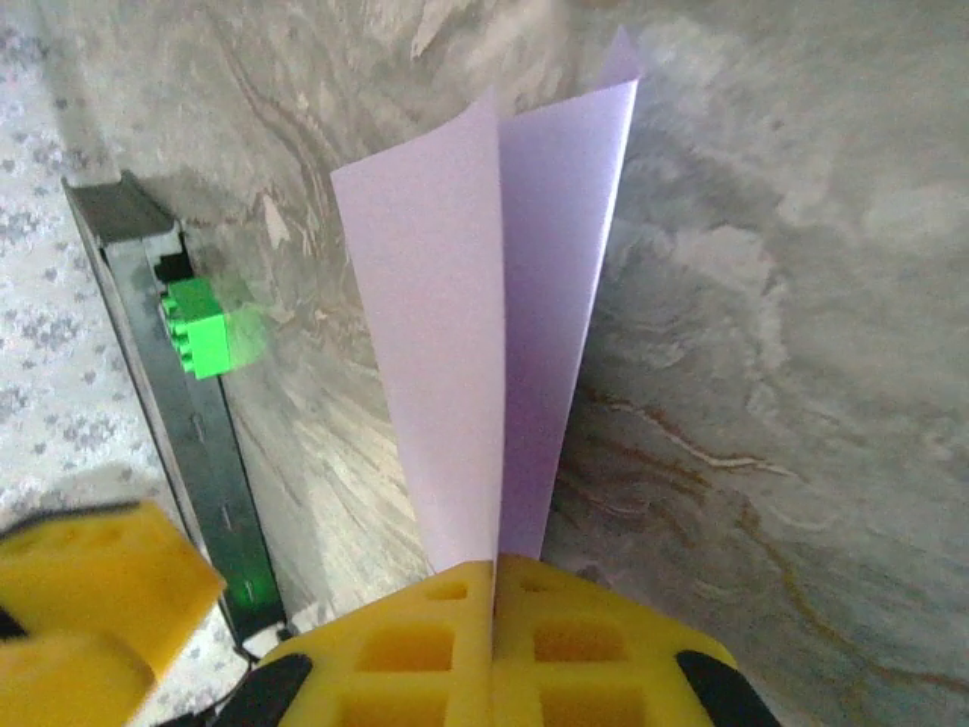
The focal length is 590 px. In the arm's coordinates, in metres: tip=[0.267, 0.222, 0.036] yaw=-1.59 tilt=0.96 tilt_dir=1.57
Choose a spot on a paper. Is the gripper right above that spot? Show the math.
Paper: pixel (476, 223)
Where the gripper would land: (594, 531)
Error right in the picture ≈ -0.028 m
Error up in the picture ≈ 0.049 m
Picture right, in the arm's axes = (cos(yaw), sin(yaw)) = (cos(-1.59), sin(-1.59)) = (-0.019, -1.000)
Picture up, in the arm's axes = (-sin(yaw), cos(yaw)) = (1.000, -0.019)
Move = error right × picture right + error up × picture up = -0.028 × (-0.019, -1.000) + 0.049 × (1.000, -0.019) = (0.050, 0.027) m
New position = tip + move = (0.267, 0.222) + (0.050, 0.027) = (0.317, 0.249) m
Distance to move = √(0.050² + 0.027²) = 0.057 m
Lined up (within 0.02 m)? 0.057 ≥ 0.02, so no
